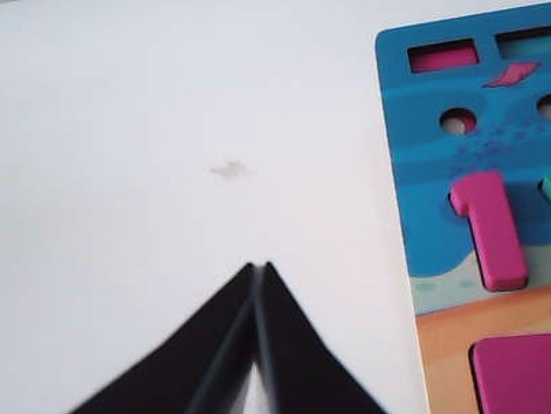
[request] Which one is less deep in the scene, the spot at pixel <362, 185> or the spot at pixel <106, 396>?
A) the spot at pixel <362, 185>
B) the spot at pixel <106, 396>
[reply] B
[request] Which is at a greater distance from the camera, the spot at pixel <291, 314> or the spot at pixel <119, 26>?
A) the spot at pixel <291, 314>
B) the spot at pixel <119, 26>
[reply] B
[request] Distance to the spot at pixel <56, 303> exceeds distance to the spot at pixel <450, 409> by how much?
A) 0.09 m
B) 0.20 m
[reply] A
